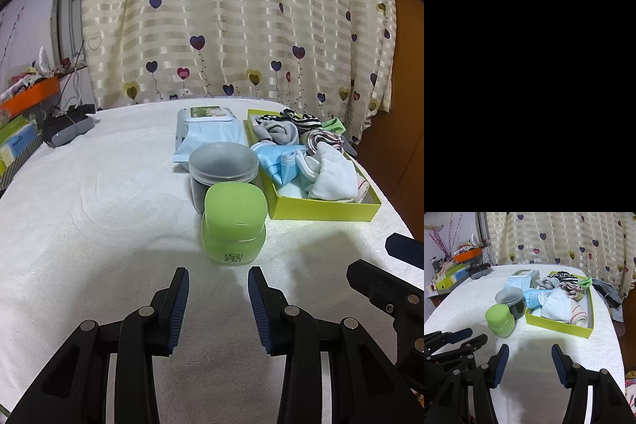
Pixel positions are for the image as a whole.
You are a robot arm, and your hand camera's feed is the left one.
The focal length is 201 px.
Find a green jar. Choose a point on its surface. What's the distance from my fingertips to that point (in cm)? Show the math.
Where the fingertips would meet: at (216, 273), depth ~ 13.1 cm
Green jar: at (233, 225), depth ~ 14.0 cm
Ahead = object depth - fingertip depth = 14.0 - 13.1 = 0.9 cm
Right of the fingertips ~ 1.2 cm
Down from the fingertips ~ -3.2 cm
Straight-line distance = sqrt(ahead**2 + right**2 + down**2) = sqrt(0.9**2 + 1.2**2 + (-3.2)**2) = 3.5 cm
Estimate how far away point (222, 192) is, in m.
0.158
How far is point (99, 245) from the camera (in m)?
0.192
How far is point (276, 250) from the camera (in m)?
0.192
